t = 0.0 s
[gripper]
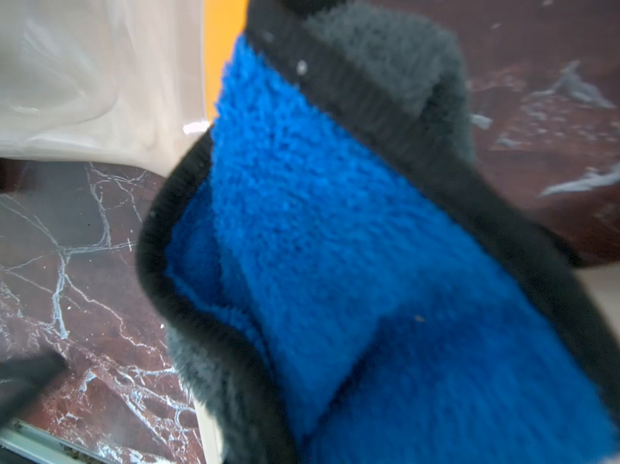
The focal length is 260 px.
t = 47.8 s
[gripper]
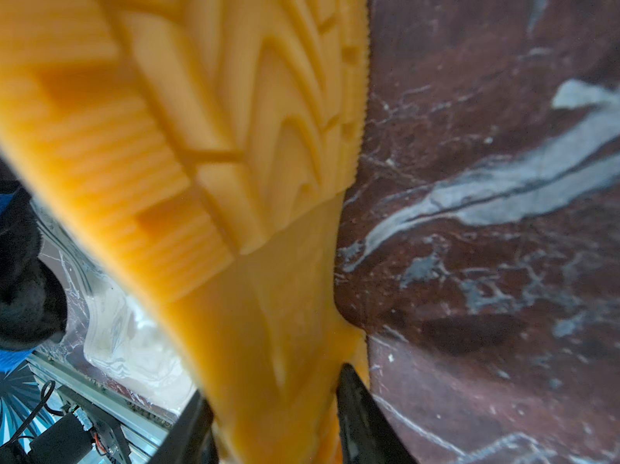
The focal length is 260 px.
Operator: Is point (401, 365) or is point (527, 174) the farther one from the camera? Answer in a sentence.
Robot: Between point (401, 365) and point (527, 174), the more distant from the lens is point (401, 365).
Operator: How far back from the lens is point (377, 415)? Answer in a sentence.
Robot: The z-distance from the camera to point (377, 415) is 7.3 cm.
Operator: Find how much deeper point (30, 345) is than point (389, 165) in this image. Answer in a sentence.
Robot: Taking point (389, 165) as the reference, point (30, 345) is farther away by 5.4 cm.
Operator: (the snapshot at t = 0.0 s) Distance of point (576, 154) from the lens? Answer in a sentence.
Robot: In camera coordinates, point (576, 154) has a depth of 12.3 cm.
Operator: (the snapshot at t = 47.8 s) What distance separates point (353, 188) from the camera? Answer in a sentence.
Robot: Relative to the camera, point (353, 188) sits at a depth of 9.7 cm.
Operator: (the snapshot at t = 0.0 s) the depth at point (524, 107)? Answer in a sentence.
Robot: Point (524, 107) sits 12.1 cm from the camera.
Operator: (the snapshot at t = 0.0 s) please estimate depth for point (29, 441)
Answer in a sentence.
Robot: Looking through the camera, point (29, 441) is about 25.6 cm away.
